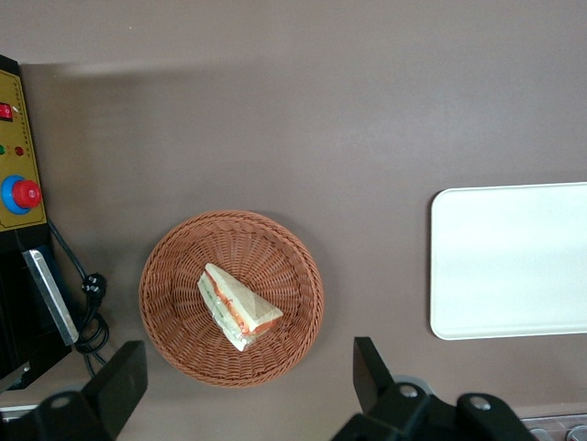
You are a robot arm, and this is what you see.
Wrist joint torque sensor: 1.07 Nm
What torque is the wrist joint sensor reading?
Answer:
1.07 Nm
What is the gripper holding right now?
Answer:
The gripper is not holding anything.
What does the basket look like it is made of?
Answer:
It looks like it is made of woven wicker.
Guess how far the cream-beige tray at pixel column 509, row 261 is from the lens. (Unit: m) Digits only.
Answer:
0.608
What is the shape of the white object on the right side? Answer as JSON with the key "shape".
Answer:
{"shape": "rectangle with rounded corners"}
